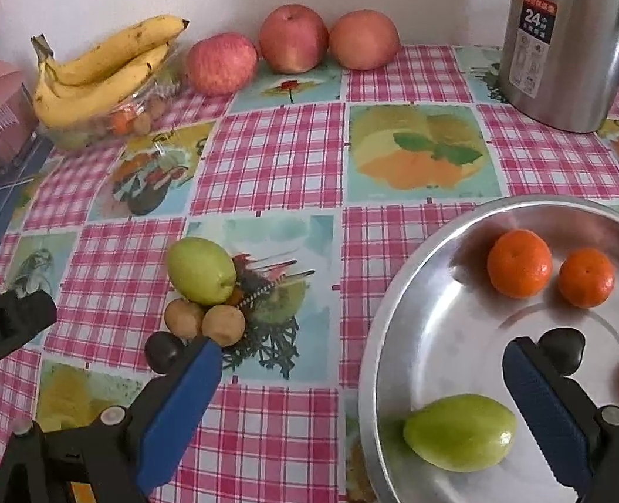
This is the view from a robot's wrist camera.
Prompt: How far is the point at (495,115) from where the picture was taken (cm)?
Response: About 28.1 centimeters

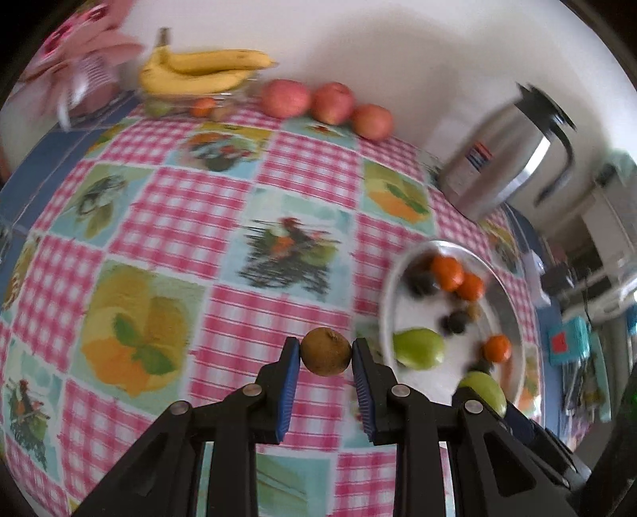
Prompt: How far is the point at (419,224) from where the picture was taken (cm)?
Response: About 30.1 centimeters

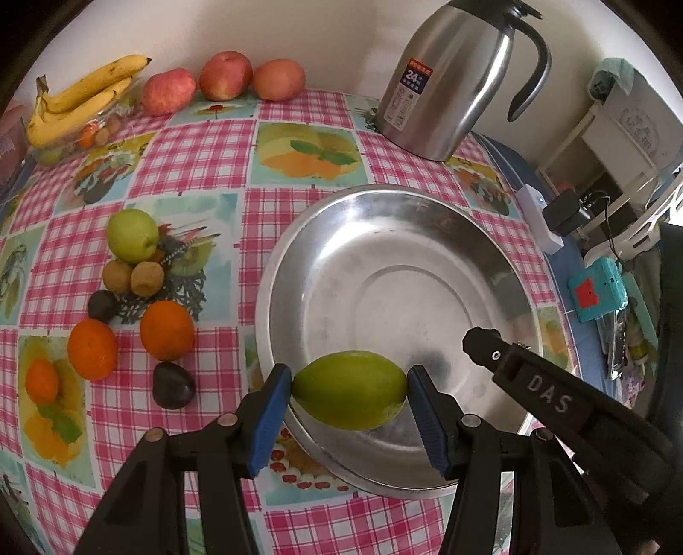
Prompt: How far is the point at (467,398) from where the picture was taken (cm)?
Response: About 18.4 centimeters

